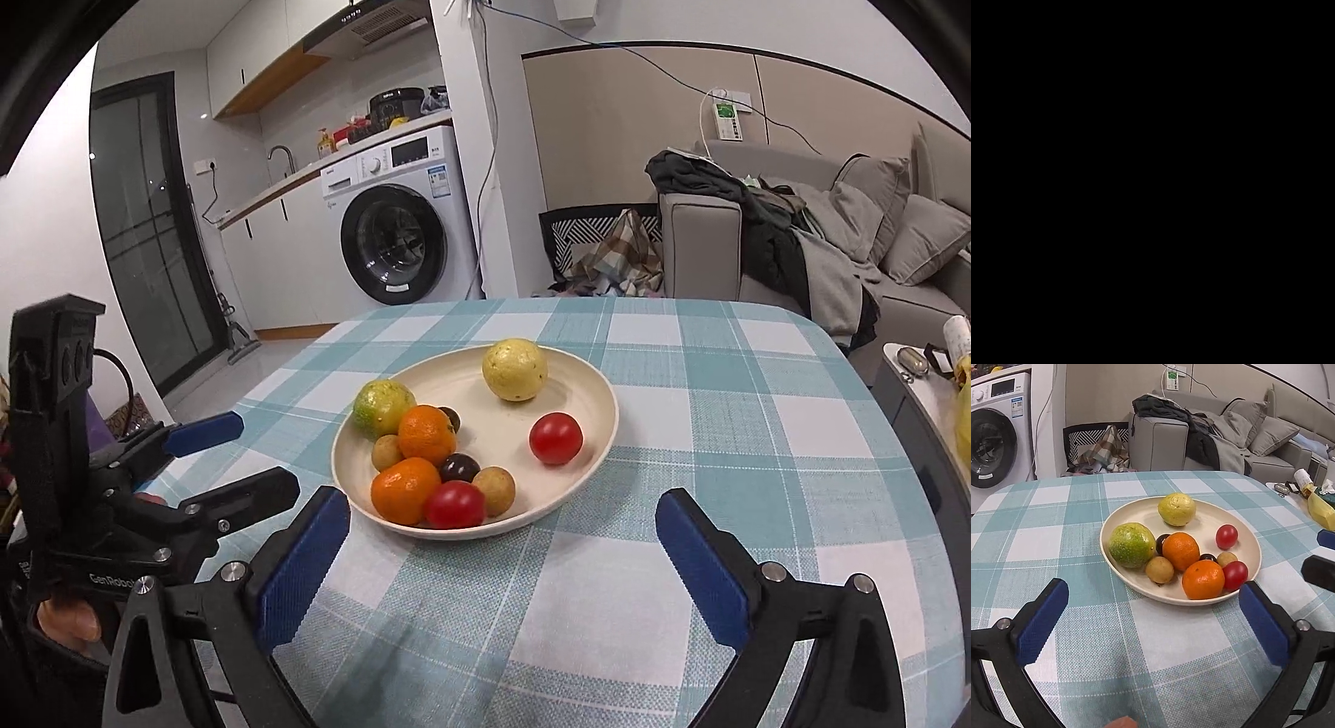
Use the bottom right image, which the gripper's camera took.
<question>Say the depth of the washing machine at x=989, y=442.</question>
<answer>about 38 in</answer>
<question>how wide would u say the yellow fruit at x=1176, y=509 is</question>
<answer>about 2 in</answer>
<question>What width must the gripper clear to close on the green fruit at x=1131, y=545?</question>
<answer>about 2 in</answer>
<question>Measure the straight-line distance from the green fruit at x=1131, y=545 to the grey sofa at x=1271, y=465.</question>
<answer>about 53 in</answer>
